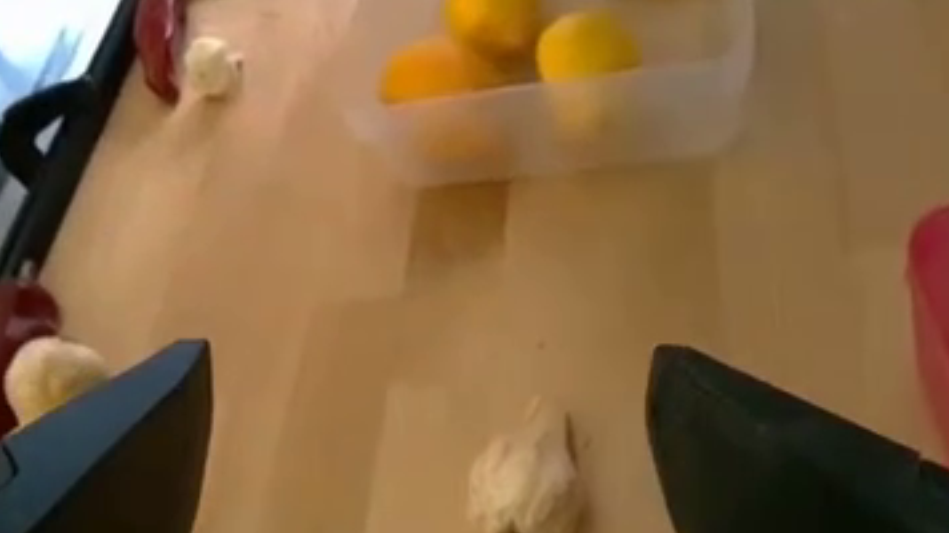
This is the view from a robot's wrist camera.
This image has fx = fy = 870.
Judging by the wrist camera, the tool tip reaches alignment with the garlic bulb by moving down.
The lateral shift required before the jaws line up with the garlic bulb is 0.05 m to the right.
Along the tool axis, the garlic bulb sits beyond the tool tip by 0.16 m.
